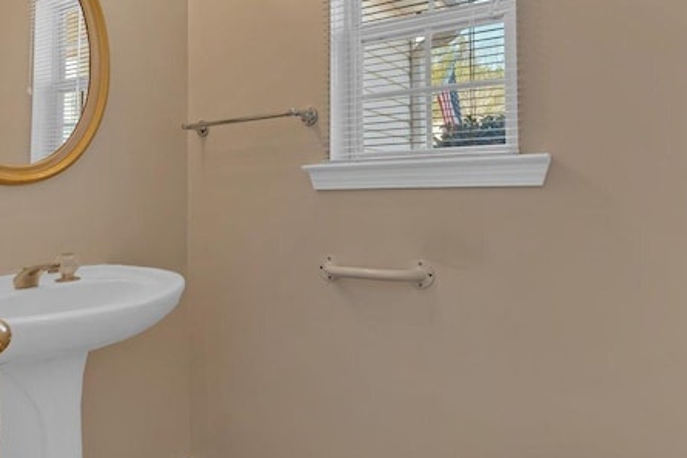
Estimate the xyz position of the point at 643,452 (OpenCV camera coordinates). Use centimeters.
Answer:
(72, 54, 118)

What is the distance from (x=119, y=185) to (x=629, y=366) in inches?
64.2

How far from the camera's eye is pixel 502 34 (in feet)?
4.35

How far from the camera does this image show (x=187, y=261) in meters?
1.97

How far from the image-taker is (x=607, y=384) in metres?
1.21

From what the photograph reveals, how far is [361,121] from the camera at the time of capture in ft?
5.16

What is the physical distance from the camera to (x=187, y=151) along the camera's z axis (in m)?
1.95

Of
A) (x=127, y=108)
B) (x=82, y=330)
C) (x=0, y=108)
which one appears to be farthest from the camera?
(x=127, y=108)

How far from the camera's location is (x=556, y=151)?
4.05ft

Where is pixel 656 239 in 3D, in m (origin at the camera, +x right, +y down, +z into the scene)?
(0.74, 0.02, 1.13)

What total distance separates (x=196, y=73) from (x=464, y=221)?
121cm

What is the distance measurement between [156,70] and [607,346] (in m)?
1.72

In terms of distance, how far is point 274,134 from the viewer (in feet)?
5.62

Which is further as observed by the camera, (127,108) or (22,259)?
(127,108)

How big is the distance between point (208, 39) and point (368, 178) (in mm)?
902

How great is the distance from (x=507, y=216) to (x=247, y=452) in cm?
127

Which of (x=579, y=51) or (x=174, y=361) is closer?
(x=579, y=51)

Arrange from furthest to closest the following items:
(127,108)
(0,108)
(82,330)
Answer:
(127,108)
(0,108)
(82,330)

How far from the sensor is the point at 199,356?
1.97m

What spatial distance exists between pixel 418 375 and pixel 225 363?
78cm

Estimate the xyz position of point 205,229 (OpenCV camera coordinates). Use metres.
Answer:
(-0.53, 0.00, 1.92)

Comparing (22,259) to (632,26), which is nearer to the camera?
(632,26)

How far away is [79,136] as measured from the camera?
1590 mm
